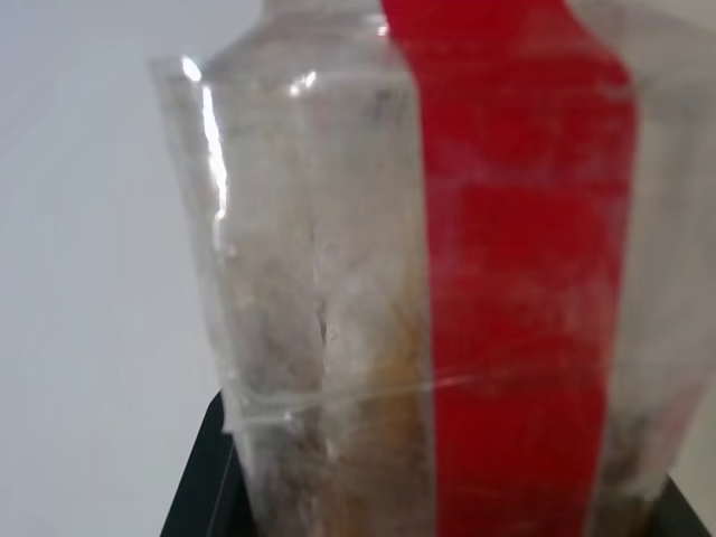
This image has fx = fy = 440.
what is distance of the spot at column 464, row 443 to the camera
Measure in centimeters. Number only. 7.0
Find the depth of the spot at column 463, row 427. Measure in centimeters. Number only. 7.2
